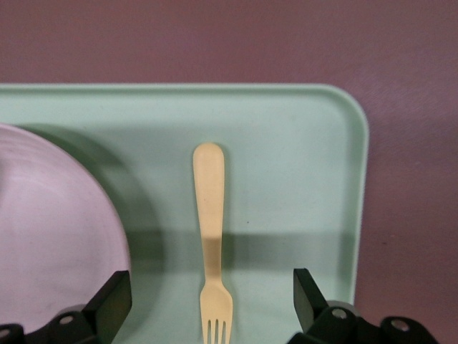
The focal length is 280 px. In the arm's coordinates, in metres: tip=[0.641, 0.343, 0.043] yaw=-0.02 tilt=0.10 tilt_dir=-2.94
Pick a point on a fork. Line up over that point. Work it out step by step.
Fork: pixel (212, 236)
Spot straight below the gripper: (220, 248)
Offset right in the image ≈ -0.005 m
Offset up in the image ≈ 0.009 m
Image right, in the arm's axes = (cos(yaw), sin(yaw)) = (cos(-0.02), sin(-0.02)) = (1.000, -0.020)
Image up, in the arm's axes = (-sin(yaw), cos(yaw)) = (0.020, 1.000)
Move = offset right * image right + offset up * image up = -0.005 * (1.000, -0.020) + 0.009 * (0.020, 1.000) = (-0.005, 0.009) m
Target = tip + move = (0.641, 0.343) + (-0.005, 0.009) = (0.636, 0.352) m
Distance to move = sqrt((-0.005)^2 + 0.009^2) = 0.010 m
Lined up to begin with (within 0.02 m)? 0.010 < 0.02, so yes
